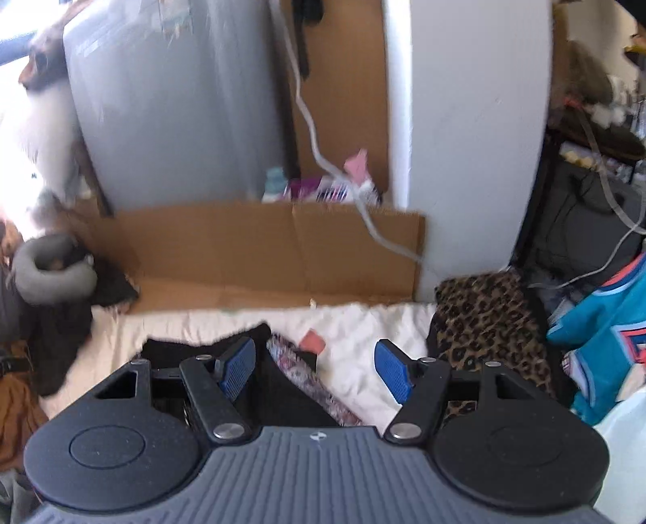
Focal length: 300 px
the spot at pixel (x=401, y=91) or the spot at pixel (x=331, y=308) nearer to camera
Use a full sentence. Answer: In this photo, of the spot at pixel (x=401, y=91) and the spot at pixel (x=331, y=308), the one closer to the camera is the spot at pixel (x=401, y=91).
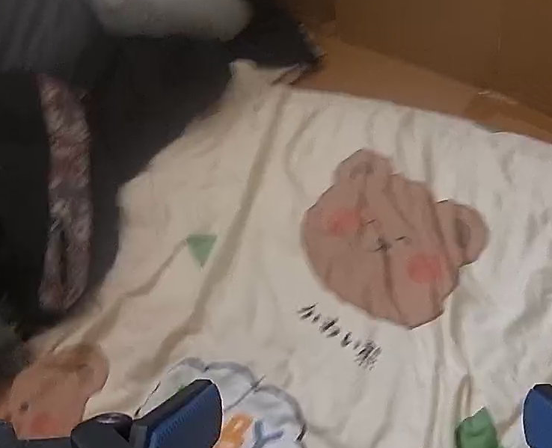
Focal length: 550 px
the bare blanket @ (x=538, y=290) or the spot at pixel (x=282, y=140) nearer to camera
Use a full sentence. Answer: In this photo, of the bare blanket @ (x=538, y=290) and the spot at pixel (x=282, y=140), the one closer to the camera is the bare blanket @ (x=538, y=290).
